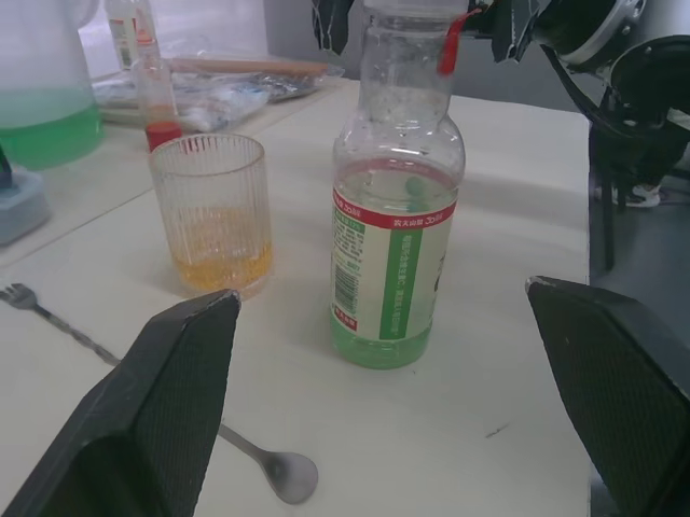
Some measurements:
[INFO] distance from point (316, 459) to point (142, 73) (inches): 16.8
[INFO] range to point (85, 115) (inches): 18.1
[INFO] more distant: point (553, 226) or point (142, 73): point (142, 73)
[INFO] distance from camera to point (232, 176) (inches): 9.6
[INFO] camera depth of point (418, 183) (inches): 7.6
